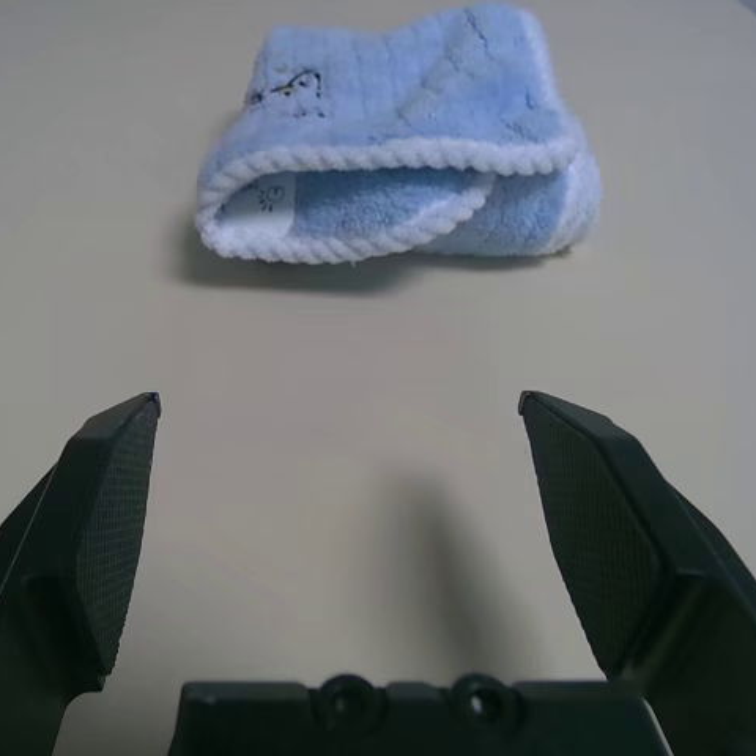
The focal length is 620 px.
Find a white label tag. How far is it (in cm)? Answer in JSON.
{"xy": [260, 208], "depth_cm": 18.9}
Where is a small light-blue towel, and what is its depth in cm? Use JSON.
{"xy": [429, 137], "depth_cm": 17.4}
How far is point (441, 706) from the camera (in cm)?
6.1
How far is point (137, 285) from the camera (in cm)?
21.4
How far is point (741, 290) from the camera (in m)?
0.206
